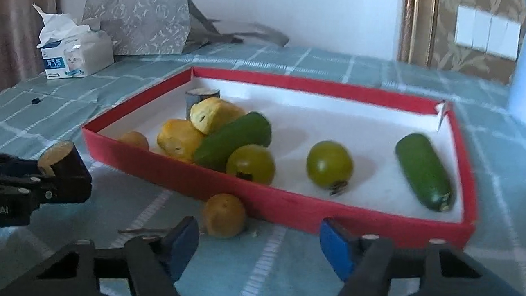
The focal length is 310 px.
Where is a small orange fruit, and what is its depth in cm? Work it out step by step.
Position in the image: (225, 215)
Edges: (202, 217), (247, 214)
Apparent size = sqrt((247 - 202)**2 + (217 - 214)**2) = 45 px
True size ~ 2.7 cm
Distance from the camera = focal length * true size / apparent size = 310 * 2.7 / 45 = 18.6 cm
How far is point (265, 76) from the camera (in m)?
0.354
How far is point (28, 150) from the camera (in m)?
0.275
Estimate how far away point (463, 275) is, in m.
0.066
